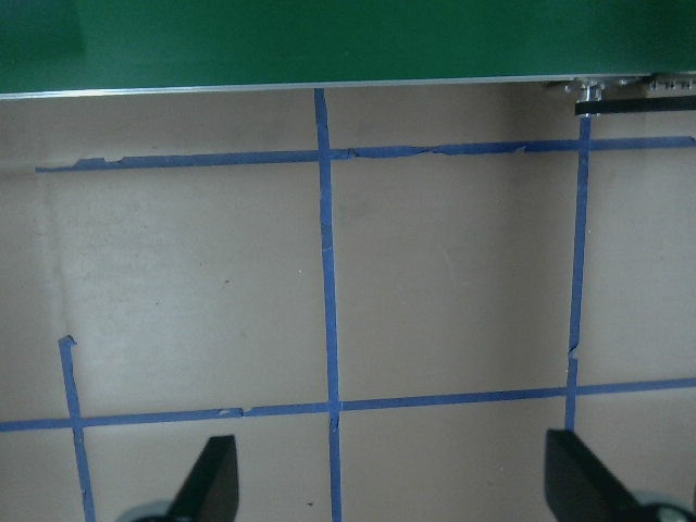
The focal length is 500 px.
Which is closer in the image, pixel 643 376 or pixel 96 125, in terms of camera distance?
pixel 96 125

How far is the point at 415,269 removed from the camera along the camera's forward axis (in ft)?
1.56

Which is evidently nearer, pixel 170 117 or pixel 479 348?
pixel 170 117

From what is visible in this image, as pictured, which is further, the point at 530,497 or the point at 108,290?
the point at 530,497

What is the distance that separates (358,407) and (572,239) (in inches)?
10.38

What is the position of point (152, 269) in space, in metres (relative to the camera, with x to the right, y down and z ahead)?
(-0.182, 0.008, 0.459)

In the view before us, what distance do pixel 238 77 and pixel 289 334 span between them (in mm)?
234

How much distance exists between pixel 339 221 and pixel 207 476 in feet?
1.16

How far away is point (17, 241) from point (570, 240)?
50.7 cm

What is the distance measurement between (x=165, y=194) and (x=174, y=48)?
0.13 meters

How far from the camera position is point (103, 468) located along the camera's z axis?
1.619 feet

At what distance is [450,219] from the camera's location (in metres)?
0.47

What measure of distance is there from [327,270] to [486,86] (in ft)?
0.72

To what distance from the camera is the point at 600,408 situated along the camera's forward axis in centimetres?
51.8

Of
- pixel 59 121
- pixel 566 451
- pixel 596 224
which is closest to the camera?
pixel 566 451

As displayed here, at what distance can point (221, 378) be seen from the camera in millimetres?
484

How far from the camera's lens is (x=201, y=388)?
484 mm

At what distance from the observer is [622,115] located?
18.13 inches

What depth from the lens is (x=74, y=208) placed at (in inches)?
17.46

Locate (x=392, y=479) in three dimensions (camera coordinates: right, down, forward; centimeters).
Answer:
(4.1, 22.5, 51.7)

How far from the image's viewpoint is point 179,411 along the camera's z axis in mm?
487

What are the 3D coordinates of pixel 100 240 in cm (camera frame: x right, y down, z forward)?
(-22.6, -1.7, 45.1)

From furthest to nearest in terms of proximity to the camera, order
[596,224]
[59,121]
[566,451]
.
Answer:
[596,224]
[59,121]
[566,451]
